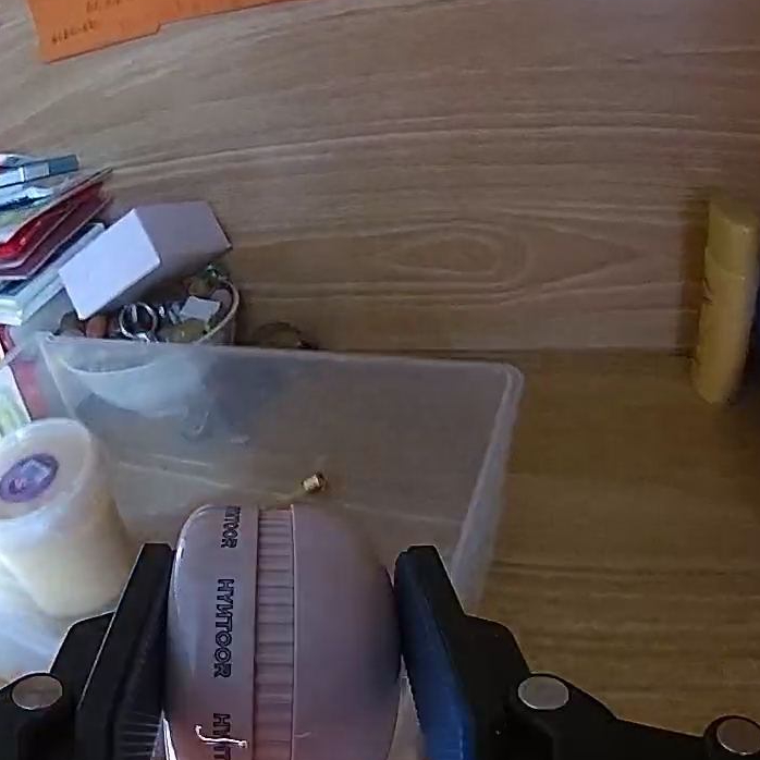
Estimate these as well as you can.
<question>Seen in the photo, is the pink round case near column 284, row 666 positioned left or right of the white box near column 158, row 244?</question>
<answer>right</answer>
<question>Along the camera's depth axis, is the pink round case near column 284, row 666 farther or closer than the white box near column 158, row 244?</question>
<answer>closer</answer>
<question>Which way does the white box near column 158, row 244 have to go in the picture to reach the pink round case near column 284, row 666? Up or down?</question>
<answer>down</answer>
